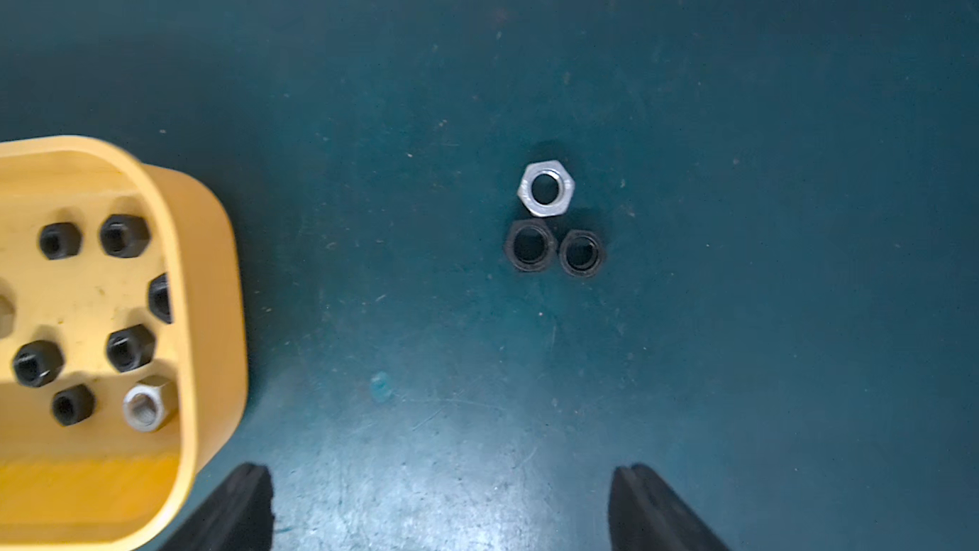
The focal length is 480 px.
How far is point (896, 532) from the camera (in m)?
0.217
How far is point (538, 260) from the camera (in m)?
0.228
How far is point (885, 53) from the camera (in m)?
0.217
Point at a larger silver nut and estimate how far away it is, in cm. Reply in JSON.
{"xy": [149, 402], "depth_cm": 26.2}
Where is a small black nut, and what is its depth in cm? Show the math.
Pixel: (130, 349)
Endpoints: (106, 356), (155, 341)
Apparent size = √((155 − 106)² + (356 − 341)²) = 51 px
Physical size ≈ 2.7 cm
Distance from the camera = focal length × physical size / apparent size = 480 × 2.7 / 51 = 25.4 cm
